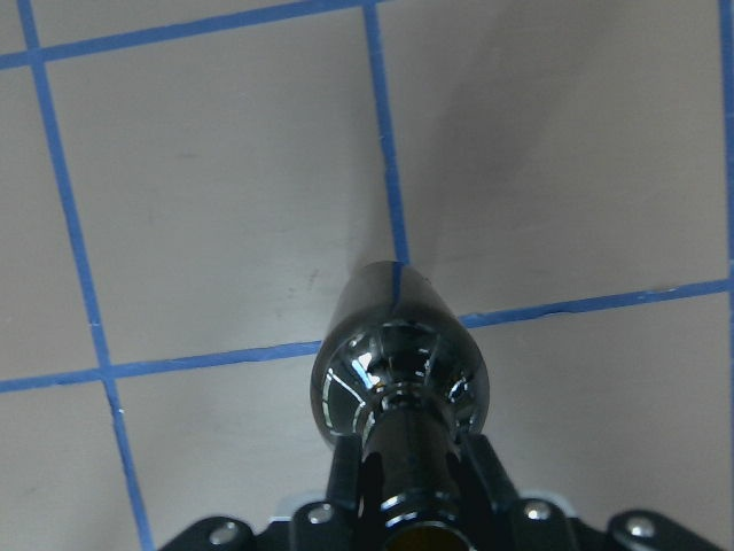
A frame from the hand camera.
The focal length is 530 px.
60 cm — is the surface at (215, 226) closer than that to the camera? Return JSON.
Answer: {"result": true}
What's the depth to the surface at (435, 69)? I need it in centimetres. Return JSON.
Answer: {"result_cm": 38.0}
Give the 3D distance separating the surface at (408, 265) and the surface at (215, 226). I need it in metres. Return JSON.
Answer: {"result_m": 0.151}
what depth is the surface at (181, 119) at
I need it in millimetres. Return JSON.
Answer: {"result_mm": 389}
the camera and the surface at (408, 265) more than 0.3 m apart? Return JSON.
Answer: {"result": true}
